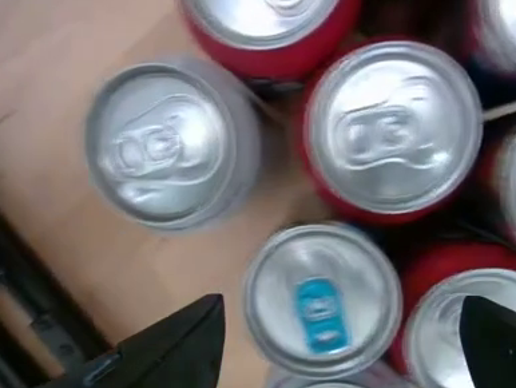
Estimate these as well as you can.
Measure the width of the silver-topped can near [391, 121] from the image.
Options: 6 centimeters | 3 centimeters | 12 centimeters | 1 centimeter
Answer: 6 centimeters
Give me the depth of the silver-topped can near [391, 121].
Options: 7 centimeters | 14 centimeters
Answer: 14 centimeters
